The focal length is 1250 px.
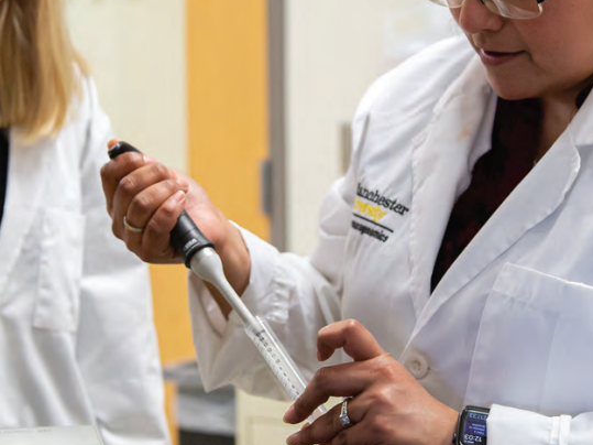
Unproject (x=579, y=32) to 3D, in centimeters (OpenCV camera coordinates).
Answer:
(31, -21, 137)

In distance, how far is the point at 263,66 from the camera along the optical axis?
3.85 m

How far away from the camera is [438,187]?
1508mm

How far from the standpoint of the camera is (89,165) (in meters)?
2.17

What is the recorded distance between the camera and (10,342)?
2.03 metres

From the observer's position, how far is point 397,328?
1476 millimetres

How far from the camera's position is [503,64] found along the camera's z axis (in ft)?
4.63

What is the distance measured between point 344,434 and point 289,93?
2.68 metres

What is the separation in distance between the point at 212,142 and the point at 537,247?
8.34 feet

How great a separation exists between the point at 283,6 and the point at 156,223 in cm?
249

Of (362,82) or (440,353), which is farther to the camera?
(362,82)

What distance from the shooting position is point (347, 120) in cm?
379

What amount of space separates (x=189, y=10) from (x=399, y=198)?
94.0 inches

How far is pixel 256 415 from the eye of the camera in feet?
10.7

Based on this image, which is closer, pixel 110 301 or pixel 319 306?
pixel 319 306

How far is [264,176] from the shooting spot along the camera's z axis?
3.86 m

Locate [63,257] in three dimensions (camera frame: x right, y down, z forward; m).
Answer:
(-0.38, 0.06, 2.06)

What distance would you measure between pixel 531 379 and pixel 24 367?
1001mm

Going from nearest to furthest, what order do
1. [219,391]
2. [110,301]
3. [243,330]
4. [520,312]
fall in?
[520,312]
[243,330]
[110,301]
[219,391]

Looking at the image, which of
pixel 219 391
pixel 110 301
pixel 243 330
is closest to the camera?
pixel 243 330

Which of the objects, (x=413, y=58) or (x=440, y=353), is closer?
(x=440, y=353)

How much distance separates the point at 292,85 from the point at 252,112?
149 millimetres

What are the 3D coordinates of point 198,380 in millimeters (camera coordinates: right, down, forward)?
(-251, 404, 3238)
